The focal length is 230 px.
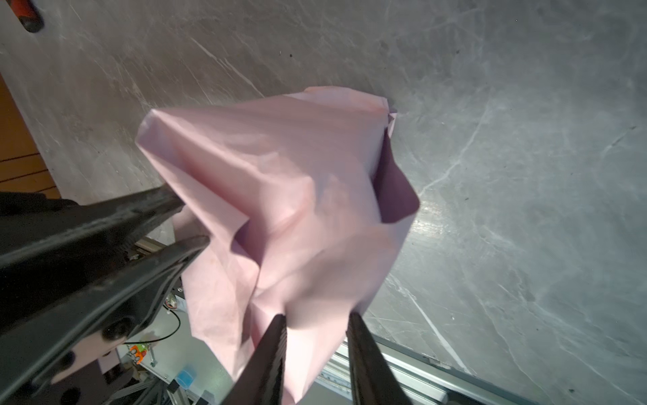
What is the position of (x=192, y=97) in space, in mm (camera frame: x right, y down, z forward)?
(-132, -98, 242)

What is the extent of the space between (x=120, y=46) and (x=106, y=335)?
11.38 inches

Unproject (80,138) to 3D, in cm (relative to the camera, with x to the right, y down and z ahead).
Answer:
(-37.4, -8.5, 36.0)

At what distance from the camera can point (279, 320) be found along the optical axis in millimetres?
88

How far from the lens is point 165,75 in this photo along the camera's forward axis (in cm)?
24.4

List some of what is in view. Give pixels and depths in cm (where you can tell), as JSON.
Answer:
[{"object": "table", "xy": [440, 210], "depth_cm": 18.8}, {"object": "paper", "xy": [280, 196]}]

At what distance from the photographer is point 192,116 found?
0.085 meters

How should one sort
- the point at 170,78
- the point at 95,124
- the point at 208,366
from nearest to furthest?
1. the point at 170,78
2. the point at 95,124
3. the point at 208,366

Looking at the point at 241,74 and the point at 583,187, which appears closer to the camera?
the point at 583,187

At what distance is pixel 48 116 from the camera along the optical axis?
0.371 m

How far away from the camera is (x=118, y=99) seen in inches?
11.34

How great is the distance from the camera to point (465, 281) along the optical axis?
20.4cm

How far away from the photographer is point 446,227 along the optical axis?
191 mm

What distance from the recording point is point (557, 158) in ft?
0.481

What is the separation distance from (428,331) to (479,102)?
215 millimetres

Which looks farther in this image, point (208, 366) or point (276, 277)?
point (208, 366)

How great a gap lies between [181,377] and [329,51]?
81.0 cm

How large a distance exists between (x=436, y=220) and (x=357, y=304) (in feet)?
0.445
